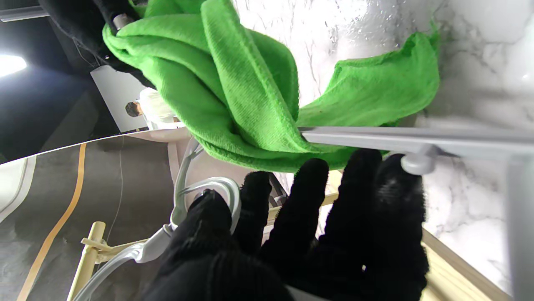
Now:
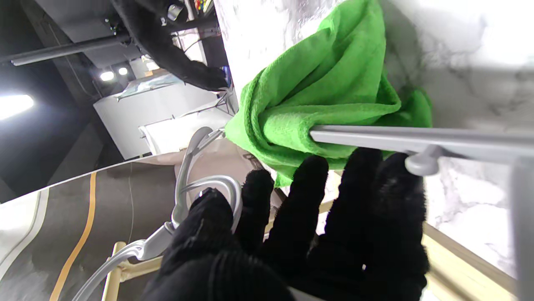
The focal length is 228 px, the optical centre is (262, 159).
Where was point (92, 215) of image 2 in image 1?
[80, 187]
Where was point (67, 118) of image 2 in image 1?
[62, 85]
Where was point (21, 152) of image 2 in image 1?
[13, 116]
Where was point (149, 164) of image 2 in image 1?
[142, 139]
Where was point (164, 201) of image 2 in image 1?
[155, 180]
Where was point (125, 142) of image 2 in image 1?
[121, 114]
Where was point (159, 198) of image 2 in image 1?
[150, 176]
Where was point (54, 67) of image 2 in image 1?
[49, 29]
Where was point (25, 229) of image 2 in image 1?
[10, 196]
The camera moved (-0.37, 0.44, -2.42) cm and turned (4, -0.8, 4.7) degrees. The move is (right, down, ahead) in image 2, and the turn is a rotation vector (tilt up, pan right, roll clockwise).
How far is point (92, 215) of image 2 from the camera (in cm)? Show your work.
In image 1: (80, 187)
Lens distortion: small
With the camera's turn undone = (80, 187) rotated by (-4, 0.8, -4.7) degrees = (86, 218)
Parallax in x = 86 − 92 = -6 px, too small to triangulate
Depth ≈ 76.8 cm
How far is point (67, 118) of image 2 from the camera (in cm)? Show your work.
In image 1: (62, 85)
Lens distortion: small
With the camera's turn undone = (62, 85) rotated by (-4, 0.8, -4.7) degrees = (66, 119)
Parallax in x = 66 − 67 = -1 px, too small to triangulate
Depth ≈ 396.5 cm
